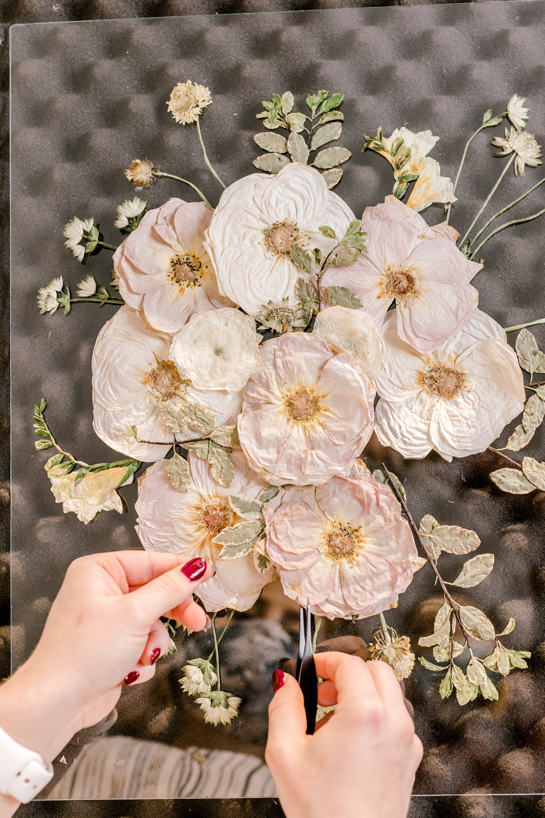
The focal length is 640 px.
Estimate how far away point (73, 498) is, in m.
0.527
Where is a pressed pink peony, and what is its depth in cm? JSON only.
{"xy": [410, 276], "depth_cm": 48.5}
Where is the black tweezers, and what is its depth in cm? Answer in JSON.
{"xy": [306, 667], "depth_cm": 46.8}
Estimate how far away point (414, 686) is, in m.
0.513
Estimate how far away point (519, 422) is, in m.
0.515
